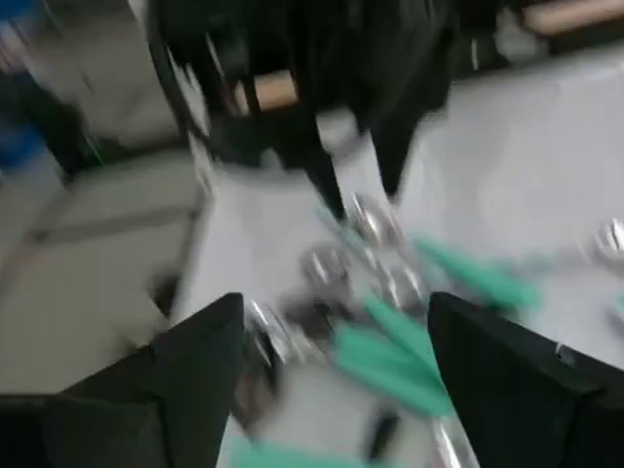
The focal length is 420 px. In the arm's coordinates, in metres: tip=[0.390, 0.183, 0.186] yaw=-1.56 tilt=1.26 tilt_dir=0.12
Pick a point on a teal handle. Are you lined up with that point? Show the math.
Teal handle: pixel (514, 293)
Going straight down, the gripper lands: below the image
Offset right in the image ≈ 0.090 m
Offset up in the image ≈ 0.120 m
Image right, in the arm's axes = (cos(yaw), sin(yaw)) = (cos(-1.56), sin(-1.56)) = (0.011, -1.000)
Image up, in the arm's axes = (-sin(yaw), cos(yaw)) = (1.000, 0.011)
Move = offset right · image right + offset up · image up = 0.090 · (0.011, -1.000) + 0.120 · (1.000, 0.011) = (0.121, -0.089) m
Target = tip + move = (0.390, 0.183) + (0.121, -0.089) = (0.511, 0.094) m
Distance to move = √(0.121² + (-0.089)²) = 0.150 m
Lined up (within 0.02 m)? 0.150 ≥ 0.02, so no
